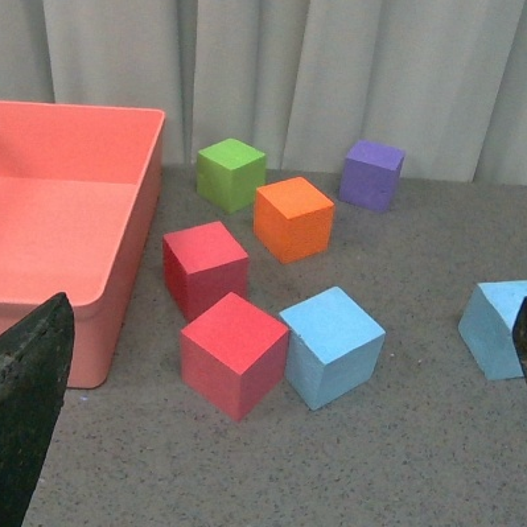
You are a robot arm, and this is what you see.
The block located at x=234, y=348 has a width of 8 centimetres.
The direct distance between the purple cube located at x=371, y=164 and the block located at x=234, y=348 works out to 34 centimetres.
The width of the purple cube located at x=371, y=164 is 7 centimetres.
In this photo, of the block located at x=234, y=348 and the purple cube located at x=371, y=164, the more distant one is the purple cube.
